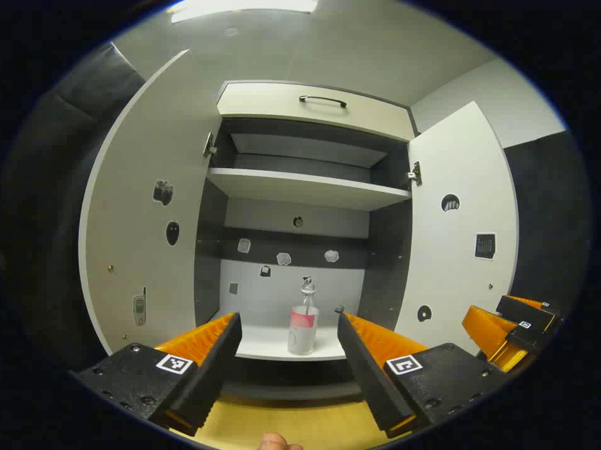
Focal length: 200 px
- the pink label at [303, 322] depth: 14.1 inches
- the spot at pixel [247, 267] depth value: 23.1 inches
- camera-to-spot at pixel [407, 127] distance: 16.0 inches
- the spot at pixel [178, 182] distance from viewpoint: 10.0 inches
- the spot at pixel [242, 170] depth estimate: 15.4 inches
